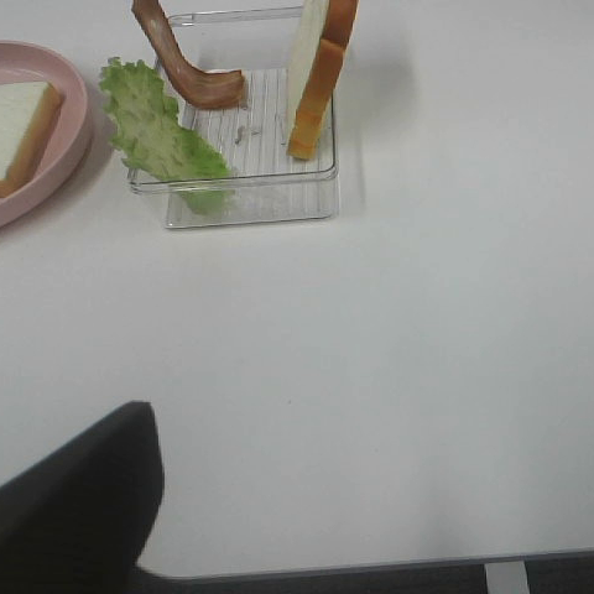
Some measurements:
From the camera's perspective, if the gripper moves sideways to knock the bacon strip located at (204,89) aside, is the gripper side closest to the bacon strip located at (204,89) its right or left?
[A] right
[B] left
Answer: [B] left
Once the image is turned upside down by a half-turn rotation, is the bread located at (326,21) on the right or left of the bacon strip located at (204,89)?
[A] left
[B] right
Answer: [A] left
